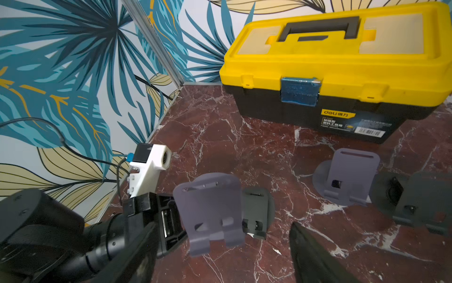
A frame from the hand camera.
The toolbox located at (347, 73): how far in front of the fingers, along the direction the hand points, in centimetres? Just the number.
20.1
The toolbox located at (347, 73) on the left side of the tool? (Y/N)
N
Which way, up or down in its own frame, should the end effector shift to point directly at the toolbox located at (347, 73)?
up
